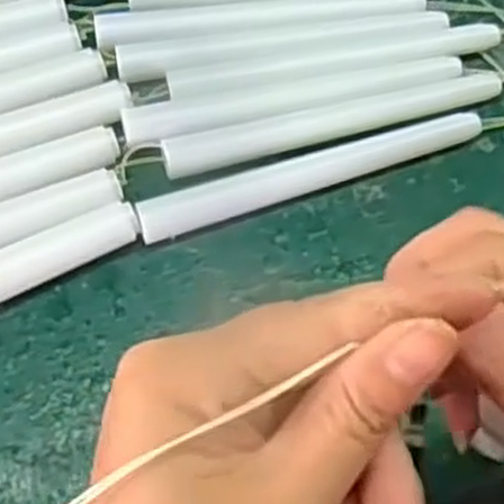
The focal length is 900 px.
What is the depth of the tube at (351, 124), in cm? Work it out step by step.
Edge pixels: (164, 162), (501, 87)
Physical size ~ 14.7 cm
Size in pixels = sqrt((501 - 164)**2 + (162 - 87)**2) = 345 px
Distance from the camera = focal length * physical size / size in pixels = 900 * 14.7 / 345 = 38.3 cm
